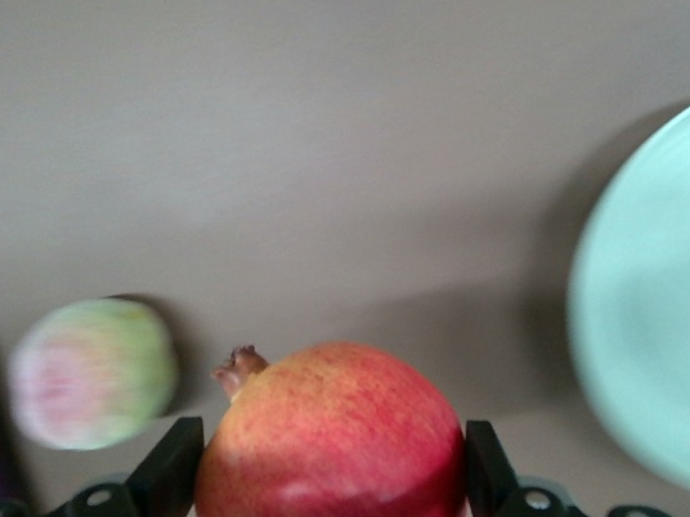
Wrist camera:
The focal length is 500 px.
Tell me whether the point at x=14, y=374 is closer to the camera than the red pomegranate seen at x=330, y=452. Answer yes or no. no
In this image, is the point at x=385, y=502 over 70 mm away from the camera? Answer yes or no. yes
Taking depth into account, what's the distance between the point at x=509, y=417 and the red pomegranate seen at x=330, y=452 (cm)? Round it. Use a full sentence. From the point at x=509, y=417 to the red pomegranate seen at x=330, y=452 it is 20 cm.
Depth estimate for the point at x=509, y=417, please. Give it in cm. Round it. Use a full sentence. Along the camera's viewing axis, the point at x=509, y=417 is 29 cm out.
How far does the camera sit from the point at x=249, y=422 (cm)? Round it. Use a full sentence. The point at x=249, y=422 is at a depth of 13 cm.
